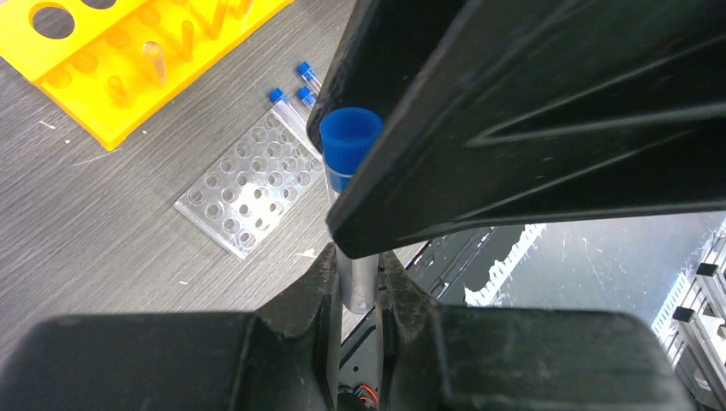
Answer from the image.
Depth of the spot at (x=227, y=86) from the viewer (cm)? 35 cm.
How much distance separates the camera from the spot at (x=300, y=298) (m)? 0.09 m.
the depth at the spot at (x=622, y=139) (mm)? 66 mm.
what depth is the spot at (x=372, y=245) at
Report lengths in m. 0.08 m.
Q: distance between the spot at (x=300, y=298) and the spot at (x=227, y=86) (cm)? 31 cm.
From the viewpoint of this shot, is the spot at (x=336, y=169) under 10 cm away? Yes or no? Yes.
